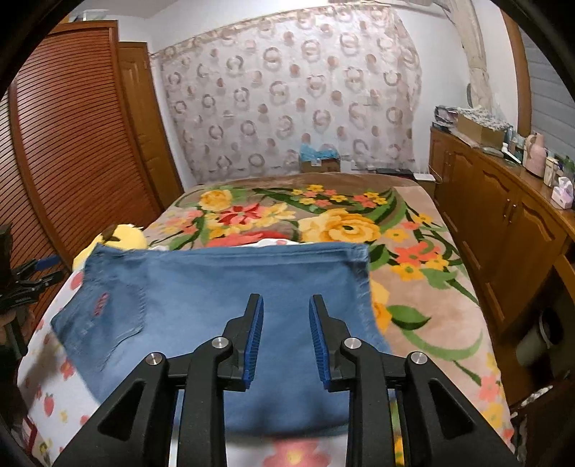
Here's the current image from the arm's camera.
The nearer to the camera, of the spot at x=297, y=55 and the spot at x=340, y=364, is the spot at x=340, y=364.
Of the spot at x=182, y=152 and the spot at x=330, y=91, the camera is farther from the spot at x=182, y=152.
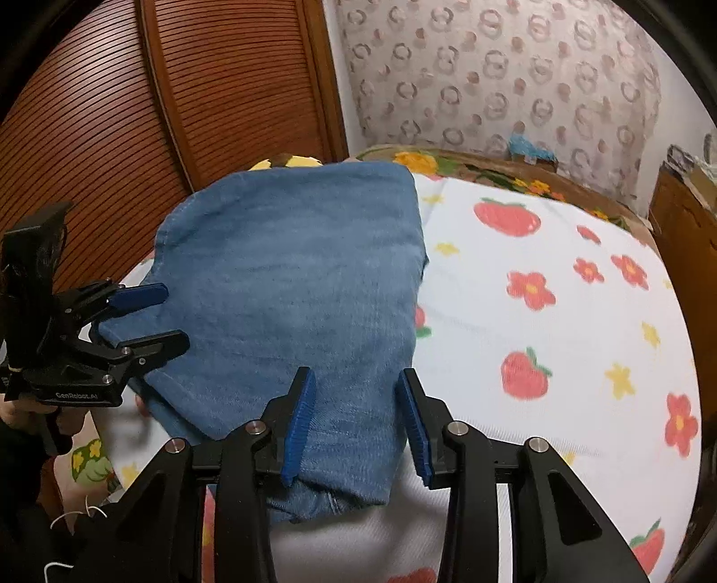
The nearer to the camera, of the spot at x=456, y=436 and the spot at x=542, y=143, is the spot at x=456, y=436.
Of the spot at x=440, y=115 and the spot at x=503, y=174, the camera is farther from the spot at x=440, y=115.
